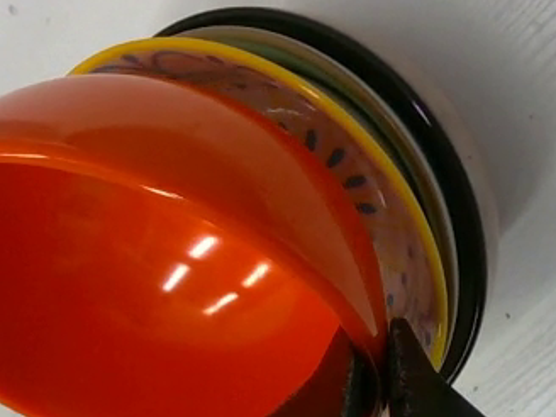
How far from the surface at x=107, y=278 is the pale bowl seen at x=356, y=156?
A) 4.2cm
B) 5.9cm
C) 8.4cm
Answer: C) 8.4cm
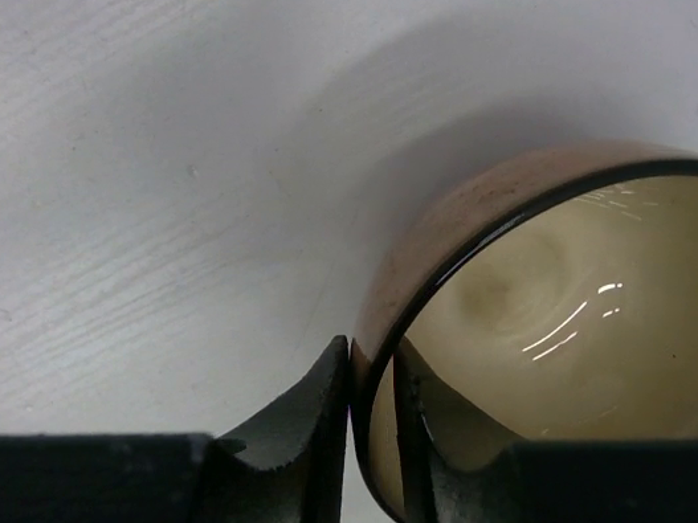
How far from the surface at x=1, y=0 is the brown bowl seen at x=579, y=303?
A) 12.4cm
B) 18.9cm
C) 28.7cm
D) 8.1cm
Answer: B) 18.9cm
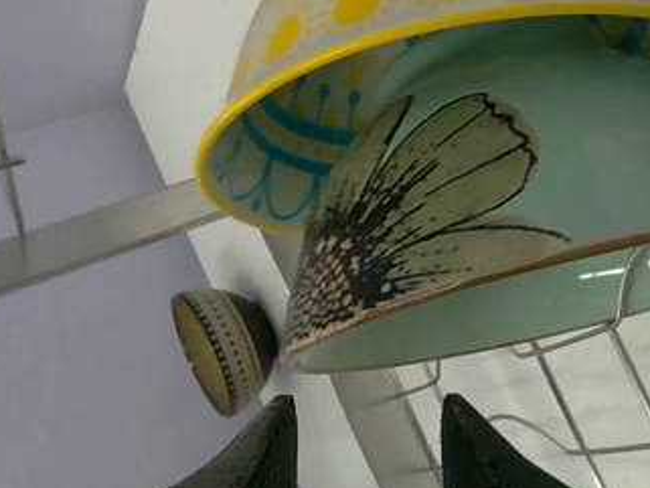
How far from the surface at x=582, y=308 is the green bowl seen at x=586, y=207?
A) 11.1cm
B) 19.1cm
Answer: A) 11.1cm
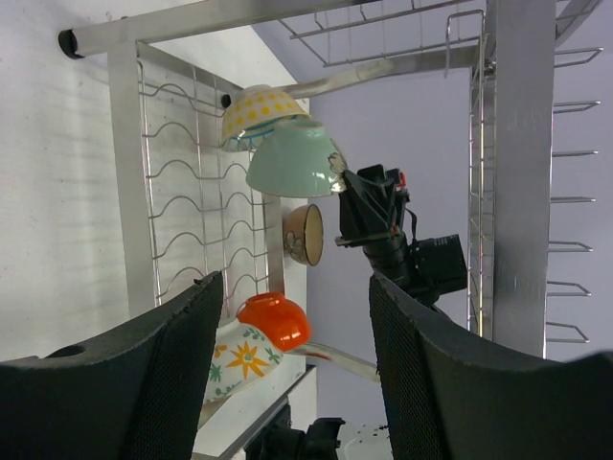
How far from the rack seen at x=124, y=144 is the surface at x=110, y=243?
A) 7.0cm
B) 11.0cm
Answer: B) 11.0cm
